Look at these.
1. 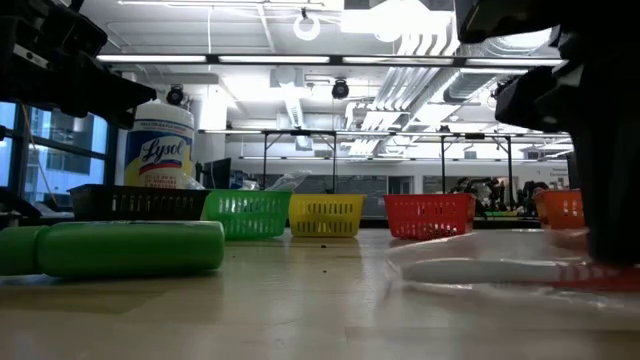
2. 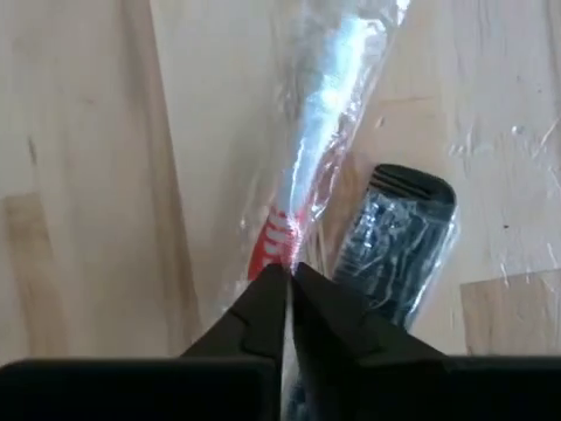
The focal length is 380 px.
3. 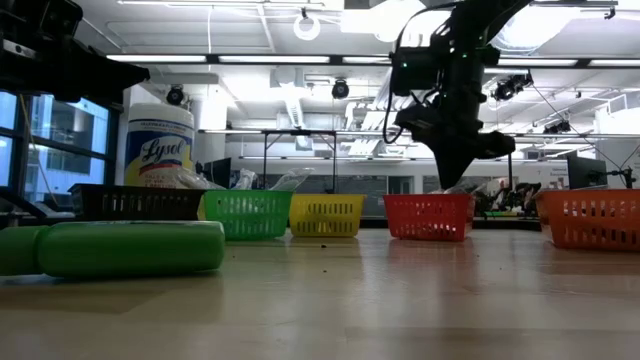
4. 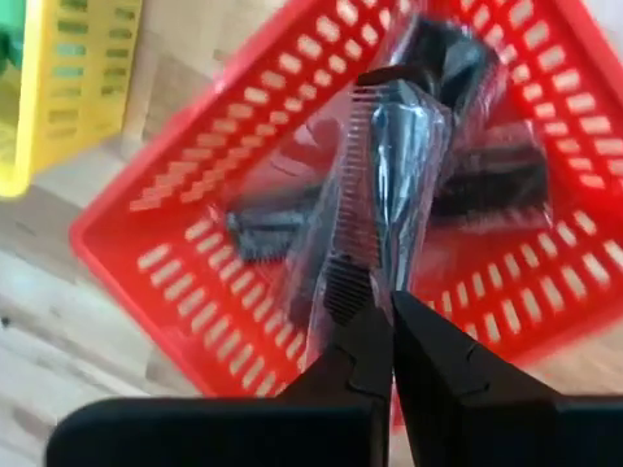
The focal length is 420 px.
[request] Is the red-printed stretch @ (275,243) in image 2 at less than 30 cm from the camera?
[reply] Yes.
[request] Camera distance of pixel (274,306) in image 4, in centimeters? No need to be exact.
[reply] 18 cm.
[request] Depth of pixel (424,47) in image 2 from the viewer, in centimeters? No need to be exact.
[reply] 13 cm.
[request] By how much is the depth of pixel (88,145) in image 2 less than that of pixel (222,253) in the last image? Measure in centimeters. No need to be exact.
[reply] 6 cm.
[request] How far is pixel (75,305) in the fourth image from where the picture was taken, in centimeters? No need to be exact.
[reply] 24 cm.
